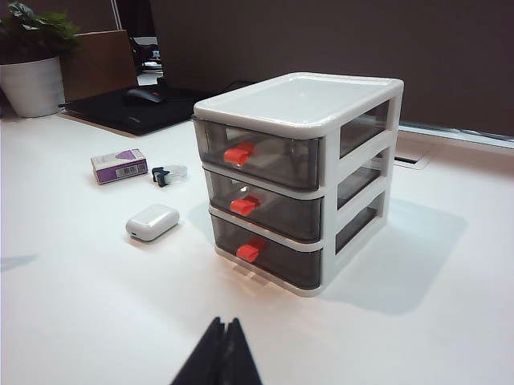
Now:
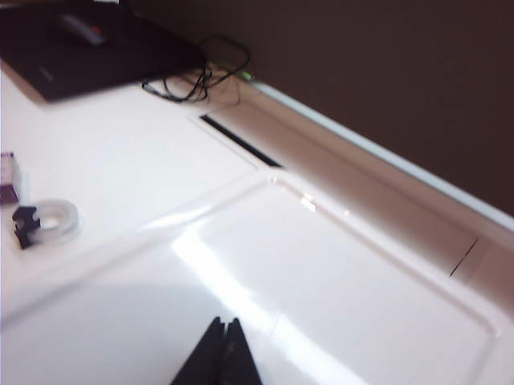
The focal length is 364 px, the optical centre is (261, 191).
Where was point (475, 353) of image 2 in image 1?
[439, 182]
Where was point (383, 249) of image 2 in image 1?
hidden
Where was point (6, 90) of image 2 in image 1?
[108, 135]
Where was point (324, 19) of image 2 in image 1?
[305, 46]
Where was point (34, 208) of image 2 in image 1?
[162, 167]
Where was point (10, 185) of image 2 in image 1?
[145, 159]
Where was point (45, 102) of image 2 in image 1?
[136, 136]
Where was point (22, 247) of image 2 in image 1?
[161, 186]
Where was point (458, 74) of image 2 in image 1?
[391, 50]
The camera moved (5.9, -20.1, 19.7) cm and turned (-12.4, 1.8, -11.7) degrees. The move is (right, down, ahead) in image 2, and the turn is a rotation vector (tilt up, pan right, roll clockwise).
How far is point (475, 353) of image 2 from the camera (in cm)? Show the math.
In image 1: (439, 182)
Lens distortion: small
Without the rotation = (439, 182) rotated by (12.4, -1.8, 11.7) degrees = (434, 139)
Disparity in y = 139 − 353 = -214 px
Pixels from centre = 139 − 191 = -52 px
Depth = (focal length × move down − pixels from centre × move ahead) / disparity = (364 × (-20.1) − (-52) × 19.7) / (-214) = (-7316.4 − (-1024.4)) / (-214) = -6292 / (-214) = 29.4 cm
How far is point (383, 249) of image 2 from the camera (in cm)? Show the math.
In image 1: hidden, so can't triangulate
Depth by eye ≈ 36.8 cm
